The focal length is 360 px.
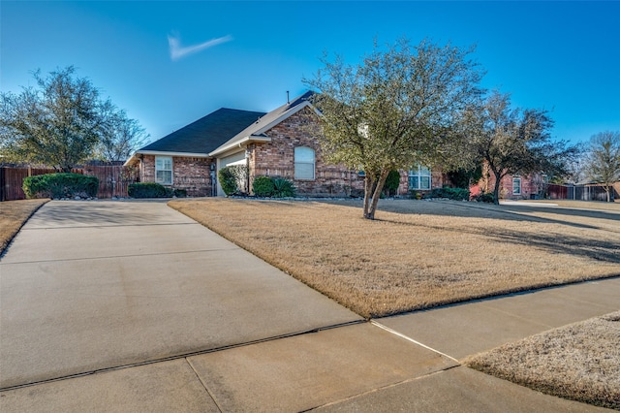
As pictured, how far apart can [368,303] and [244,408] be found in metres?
2.27

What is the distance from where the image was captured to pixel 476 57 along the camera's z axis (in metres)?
10.2

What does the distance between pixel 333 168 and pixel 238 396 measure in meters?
17.3

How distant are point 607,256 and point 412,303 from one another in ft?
21.0

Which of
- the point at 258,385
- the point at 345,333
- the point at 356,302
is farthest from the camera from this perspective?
the point at 356,302

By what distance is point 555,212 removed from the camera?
17.2 metres

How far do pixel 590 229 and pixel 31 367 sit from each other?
47.9ft

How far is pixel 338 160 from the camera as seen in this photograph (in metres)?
11.1

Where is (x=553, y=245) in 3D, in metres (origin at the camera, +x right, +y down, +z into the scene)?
(5.86, 0.94, 8.70)

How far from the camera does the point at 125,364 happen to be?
2.87m

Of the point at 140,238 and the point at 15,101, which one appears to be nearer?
the point at 140,238

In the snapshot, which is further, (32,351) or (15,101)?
(15,101)

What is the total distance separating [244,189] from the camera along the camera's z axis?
18.2 metres

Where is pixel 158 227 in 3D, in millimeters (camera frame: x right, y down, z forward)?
(-3737, 513, 8914)

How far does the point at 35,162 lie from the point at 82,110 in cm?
417

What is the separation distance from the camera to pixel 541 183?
36188mm

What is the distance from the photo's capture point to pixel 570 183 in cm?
4938

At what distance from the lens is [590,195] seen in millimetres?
41406

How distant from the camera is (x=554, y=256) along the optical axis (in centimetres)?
756

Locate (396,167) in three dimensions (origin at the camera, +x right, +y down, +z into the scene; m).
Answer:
(2.50, -1.13, 10.45)

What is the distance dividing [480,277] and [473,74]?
272 inches

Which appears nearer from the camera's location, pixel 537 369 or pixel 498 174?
pixel 537 369

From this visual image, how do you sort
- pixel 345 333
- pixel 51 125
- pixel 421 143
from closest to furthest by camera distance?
pixel 345 333
pixel 421 143
pixel 51 125
